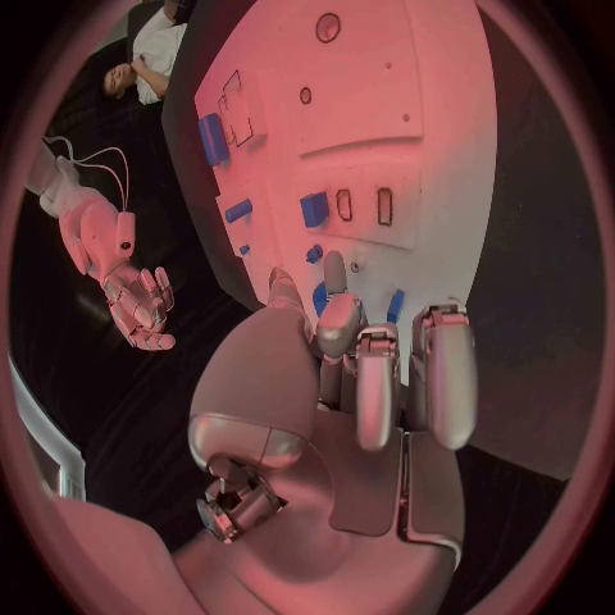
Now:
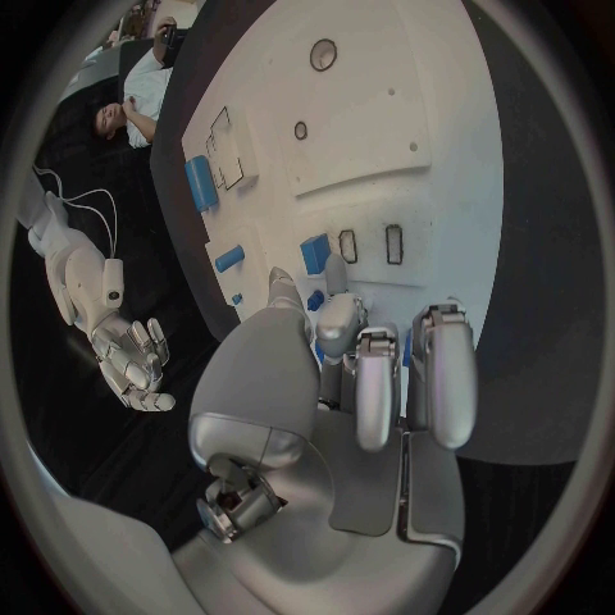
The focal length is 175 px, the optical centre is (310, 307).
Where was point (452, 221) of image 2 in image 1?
[441, 191]
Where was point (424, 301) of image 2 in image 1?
[411, 264]
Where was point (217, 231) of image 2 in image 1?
[227, 184]
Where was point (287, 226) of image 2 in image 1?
[291, 182]
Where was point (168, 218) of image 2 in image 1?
[180, 172]
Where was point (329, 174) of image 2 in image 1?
[329, 138]
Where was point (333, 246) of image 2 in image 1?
[331, 204]
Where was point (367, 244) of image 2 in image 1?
[361, 203]
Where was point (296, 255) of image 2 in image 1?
[297, 210]
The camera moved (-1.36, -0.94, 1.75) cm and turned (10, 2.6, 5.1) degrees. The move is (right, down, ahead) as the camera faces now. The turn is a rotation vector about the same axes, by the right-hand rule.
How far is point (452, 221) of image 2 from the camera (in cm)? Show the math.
In image 1: (441, 191)
Lens distortion: too large to triangulate
Depth by eye ≈ 8.8 cm
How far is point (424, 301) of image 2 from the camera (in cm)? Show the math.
In image 1: (411, 264)
Lens distortion: too large to triangulate
Depth by eye ≈ 12.4 cm
